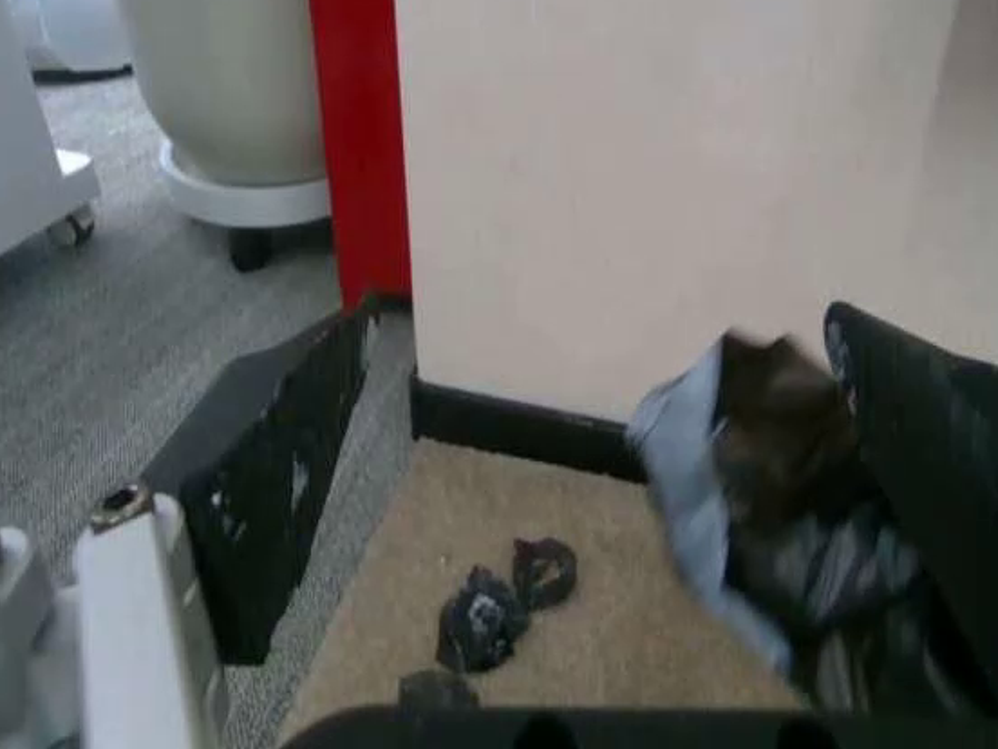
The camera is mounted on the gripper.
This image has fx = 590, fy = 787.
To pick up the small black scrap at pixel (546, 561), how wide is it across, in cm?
6
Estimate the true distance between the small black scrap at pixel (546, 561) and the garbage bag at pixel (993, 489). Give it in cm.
51
